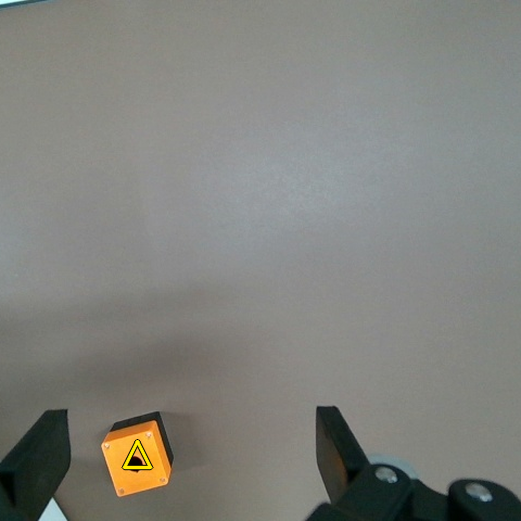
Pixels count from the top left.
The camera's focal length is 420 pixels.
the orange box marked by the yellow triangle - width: 0.084 m.
